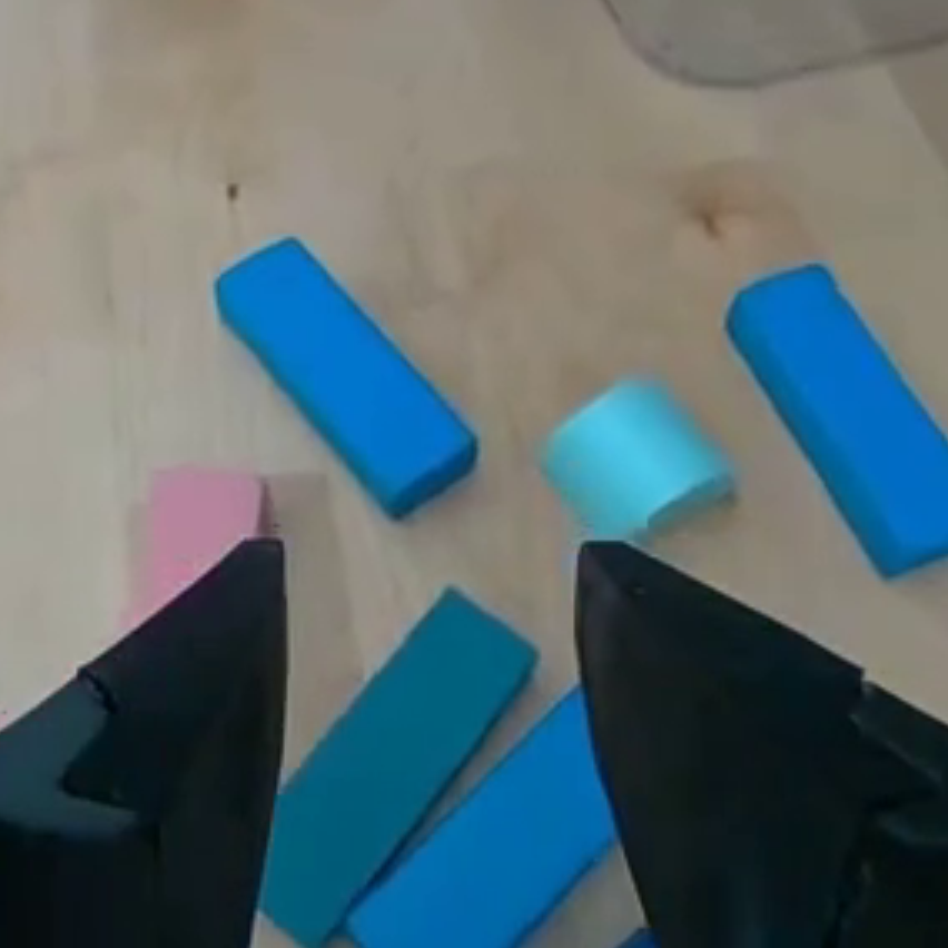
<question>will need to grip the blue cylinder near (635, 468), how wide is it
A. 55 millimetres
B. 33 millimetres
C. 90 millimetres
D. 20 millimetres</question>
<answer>B. 33 millimetres</answer>
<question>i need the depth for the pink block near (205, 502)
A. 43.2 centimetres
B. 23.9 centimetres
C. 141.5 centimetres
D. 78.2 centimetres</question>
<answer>B. 23.9 centimetres</answer>
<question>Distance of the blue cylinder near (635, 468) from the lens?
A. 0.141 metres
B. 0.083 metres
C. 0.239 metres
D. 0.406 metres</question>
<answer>C. 0.239 metres</answer>
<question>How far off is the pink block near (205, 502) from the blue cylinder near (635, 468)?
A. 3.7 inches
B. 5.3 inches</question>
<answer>A. 3.7 inches</answer>
